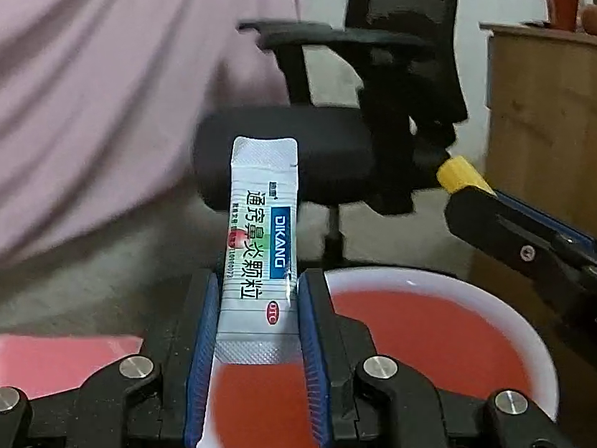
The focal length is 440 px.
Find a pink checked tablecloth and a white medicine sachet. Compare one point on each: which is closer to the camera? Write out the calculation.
Pink checked tablecloth: pixel (21, 375), depth ≈ 27.5 cm
White medicine sachet: pixel (260, 239), depth ≈ 12.8 cm
Depths: 12.8 < 27.5
Answer: white medicine sachet
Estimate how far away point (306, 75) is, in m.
1.04
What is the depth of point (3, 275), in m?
0.98
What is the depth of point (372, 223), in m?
1.48
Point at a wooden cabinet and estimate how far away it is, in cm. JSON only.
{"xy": [593, 132], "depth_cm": 52.7}
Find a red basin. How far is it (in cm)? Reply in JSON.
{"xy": [522, 347], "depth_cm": 28.0}
